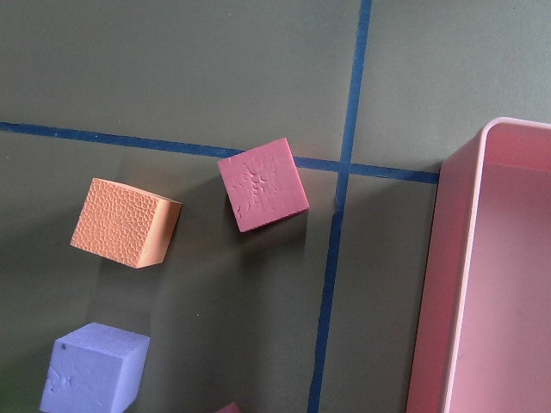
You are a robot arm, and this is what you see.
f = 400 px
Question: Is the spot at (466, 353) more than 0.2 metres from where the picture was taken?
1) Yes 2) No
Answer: 1

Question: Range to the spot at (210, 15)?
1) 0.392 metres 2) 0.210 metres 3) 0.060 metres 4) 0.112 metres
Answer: 1

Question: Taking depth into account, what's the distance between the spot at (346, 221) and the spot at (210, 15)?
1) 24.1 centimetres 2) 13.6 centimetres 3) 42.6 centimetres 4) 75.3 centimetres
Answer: 1

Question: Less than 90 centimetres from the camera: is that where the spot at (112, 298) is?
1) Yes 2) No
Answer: 1

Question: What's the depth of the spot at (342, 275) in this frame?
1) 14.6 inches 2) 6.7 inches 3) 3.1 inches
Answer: 1

